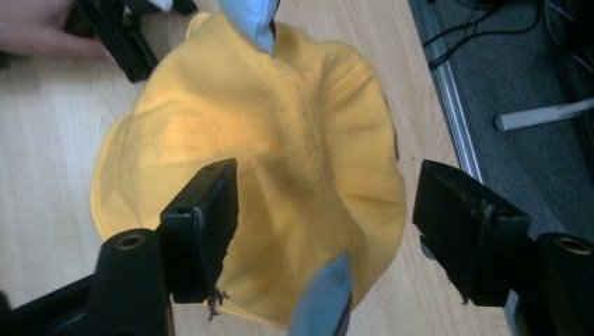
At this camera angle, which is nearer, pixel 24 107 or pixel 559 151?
pixel 24 107

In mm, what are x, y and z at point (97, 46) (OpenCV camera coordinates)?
(-216, -131, 328)

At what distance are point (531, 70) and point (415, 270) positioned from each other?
1.518 m

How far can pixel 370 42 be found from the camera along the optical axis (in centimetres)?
47.0

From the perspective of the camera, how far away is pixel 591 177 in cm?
145.8

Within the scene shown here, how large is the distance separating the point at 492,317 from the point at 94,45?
2.123 feet

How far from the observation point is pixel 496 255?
0.069 metres

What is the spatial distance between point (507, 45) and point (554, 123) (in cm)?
43.4

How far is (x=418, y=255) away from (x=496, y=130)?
117.4cm

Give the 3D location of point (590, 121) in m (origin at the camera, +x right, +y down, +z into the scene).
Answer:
(1.464, -0.232, 1.508)

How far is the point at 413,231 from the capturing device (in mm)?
447

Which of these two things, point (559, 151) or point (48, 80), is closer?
point (48, 80)

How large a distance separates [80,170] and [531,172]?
64.94 inches

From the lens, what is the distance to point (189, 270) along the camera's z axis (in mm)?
72

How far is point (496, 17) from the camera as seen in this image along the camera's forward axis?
143.2 cm

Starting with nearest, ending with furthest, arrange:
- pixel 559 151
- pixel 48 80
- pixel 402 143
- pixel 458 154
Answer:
1. pixel 48 80
2. pixel 402 143
3. pixel 458 154
4. pixel 559 151

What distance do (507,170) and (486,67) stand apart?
1.543 ft

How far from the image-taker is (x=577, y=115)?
4.772 feet

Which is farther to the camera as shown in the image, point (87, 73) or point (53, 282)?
point (87, 73)

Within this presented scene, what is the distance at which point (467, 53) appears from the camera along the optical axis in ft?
4.437

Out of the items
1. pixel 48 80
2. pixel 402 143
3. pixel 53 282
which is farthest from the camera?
pixel 402 143

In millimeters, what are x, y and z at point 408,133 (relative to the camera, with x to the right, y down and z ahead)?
(172, -52, 467)

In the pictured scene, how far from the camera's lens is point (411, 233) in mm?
444
